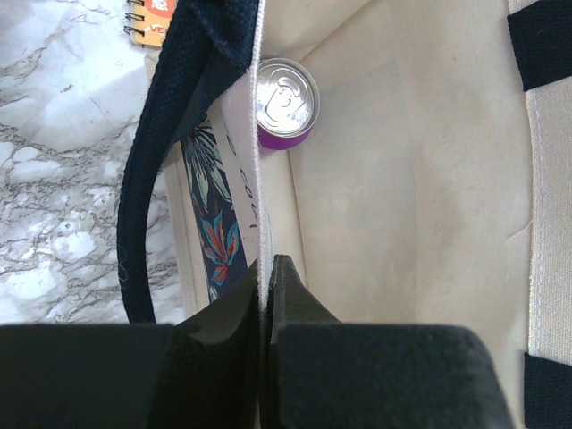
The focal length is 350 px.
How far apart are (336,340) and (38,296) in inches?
12.86

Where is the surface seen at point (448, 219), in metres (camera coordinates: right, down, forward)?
(0.111, 0.000, 0.244)

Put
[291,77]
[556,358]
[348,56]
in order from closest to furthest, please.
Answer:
1. [556,358]
2. [291,77]
3. [348,56]

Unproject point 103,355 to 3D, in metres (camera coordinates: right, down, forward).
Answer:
(-0.017, 0.012, 0.031)

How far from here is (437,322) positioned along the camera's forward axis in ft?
0.847

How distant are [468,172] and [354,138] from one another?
101 mm

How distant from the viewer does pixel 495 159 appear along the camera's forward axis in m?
0.206

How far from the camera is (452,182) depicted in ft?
0.772

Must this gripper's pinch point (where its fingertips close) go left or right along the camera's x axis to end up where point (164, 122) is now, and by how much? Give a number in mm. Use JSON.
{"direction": "left", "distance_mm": 35}

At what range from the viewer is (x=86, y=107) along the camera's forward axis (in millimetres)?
290

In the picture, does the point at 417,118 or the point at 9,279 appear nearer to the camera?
the point at 417,118

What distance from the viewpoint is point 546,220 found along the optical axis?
188mm

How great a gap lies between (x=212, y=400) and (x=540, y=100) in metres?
0.209

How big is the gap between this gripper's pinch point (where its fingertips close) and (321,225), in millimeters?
203

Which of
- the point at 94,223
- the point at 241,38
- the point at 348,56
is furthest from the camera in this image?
the point at 94,223

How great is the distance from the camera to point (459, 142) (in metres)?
0.223

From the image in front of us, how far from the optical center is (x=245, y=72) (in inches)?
3.65

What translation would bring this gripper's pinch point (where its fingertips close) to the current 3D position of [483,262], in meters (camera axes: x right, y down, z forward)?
(0.132, 0.009, 0.075)

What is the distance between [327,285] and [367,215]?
9.2cm

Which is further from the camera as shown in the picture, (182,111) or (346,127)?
(346,127)

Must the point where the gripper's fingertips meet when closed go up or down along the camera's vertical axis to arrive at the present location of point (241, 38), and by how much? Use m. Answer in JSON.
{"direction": "up", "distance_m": 0.063}

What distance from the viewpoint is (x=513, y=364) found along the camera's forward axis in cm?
20.6

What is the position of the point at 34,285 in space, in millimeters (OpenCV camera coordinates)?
(-205, 53, 278)

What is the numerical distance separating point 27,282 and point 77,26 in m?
0.213

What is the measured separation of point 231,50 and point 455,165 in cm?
18.9

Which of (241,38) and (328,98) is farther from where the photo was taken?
(328,98)

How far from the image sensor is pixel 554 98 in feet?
0.568
